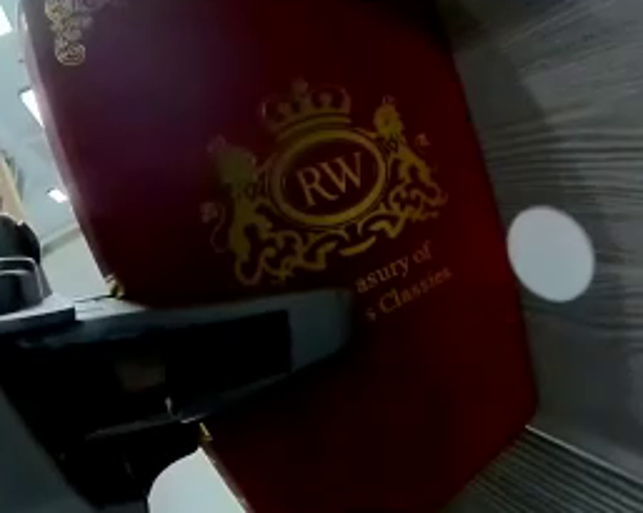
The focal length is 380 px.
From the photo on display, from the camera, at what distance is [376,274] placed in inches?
5.82

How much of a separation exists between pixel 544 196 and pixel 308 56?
0.375 feet

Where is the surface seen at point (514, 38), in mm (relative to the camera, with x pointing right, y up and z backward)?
(75, 94, -138)

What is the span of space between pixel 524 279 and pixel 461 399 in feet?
0.23

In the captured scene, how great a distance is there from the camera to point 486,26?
14.7cm

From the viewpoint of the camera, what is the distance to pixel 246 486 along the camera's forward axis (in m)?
0.12

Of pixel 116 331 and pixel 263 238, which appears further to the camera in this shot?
pixel 263 238

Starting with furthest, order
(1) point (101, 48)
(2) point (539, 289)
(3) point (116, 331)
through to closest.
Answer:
(2) point (539, 289) > (1) point (101, 48) > (3) point (116, 331)

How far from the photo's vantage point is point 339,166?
5.57 inches

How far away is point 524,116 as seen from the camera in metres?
0.15

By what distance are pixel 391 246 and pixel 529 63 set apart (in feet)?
0.31

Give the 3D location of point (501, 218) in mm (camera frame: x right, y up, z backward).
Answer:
(90, 21, -179)

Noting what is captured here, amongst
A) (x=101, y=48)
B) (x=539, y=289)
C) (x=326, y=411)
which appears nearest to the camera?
(x=101, y=48)

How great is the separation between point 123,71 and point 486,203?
15.8cm

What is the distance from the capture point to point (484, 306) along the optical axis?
17.1cm

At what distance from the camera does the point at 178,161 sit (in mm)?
121

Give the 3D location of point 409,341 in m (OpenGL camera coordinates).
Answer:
(0.037, -0.035, -0.153)

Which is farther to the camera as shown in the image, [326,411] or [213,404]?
[326,411]

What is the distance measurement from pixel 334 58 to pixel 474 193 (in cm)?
8.6

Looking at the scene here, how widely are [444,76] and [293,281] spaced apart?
0.12 meters

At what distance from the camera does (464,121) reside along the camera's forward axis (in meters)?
0.17

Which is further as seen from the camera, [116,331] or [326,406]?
[326,406]

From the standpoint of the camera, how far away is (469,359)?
0.17m
